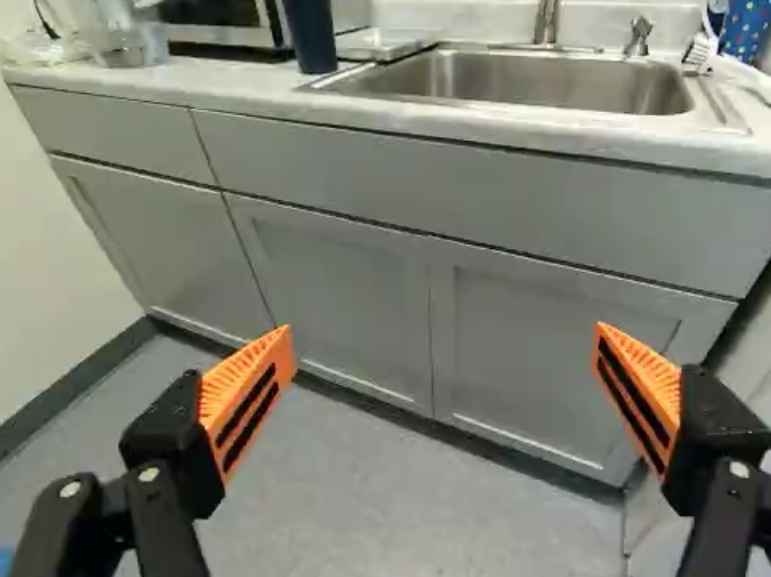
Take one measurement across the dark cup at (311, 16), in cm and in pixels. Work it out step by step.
Actual span ≈ 7.6 cm
Edges: (287, 19), (330, 14)
Apparent span = √((330 - 287)² + (19 - 14)²) = 43 px
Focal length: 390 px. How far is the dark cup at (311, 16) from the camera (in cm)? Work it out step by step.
Distance = focal length × actual span / apparent span = 390 × 7.6 / 43 = 68.9 cm
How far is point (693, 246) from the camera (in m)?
0.491
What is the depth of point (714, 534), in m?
0.090
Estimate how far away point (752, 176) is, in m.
0.421
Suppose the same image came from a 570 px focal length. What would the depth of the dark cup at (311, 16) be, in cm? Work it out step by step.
Distance = focal length × actual span / apparent span = 570 × 7.6 / 43 = 100.7 cm
